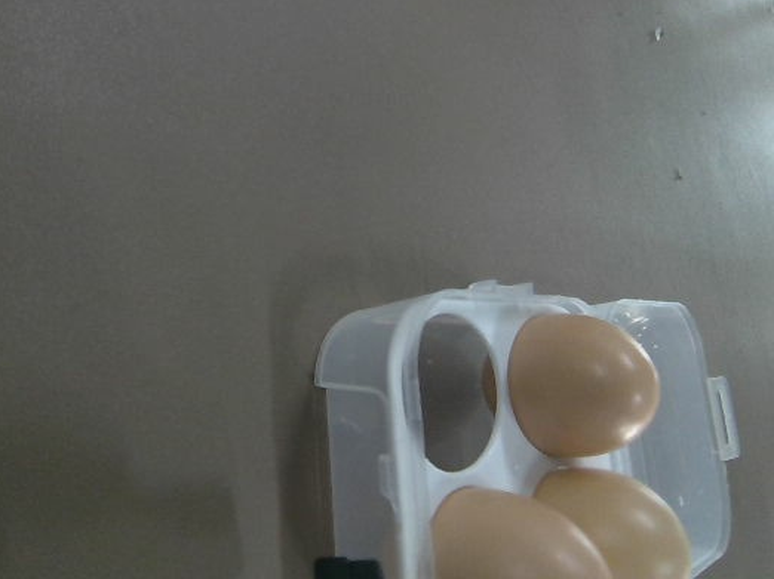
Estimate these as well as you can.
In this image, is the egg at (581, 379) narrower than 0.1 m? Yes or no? yes
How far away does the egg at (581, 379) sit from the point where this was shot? The egg at (581, 379) sits about 0.192 m away.
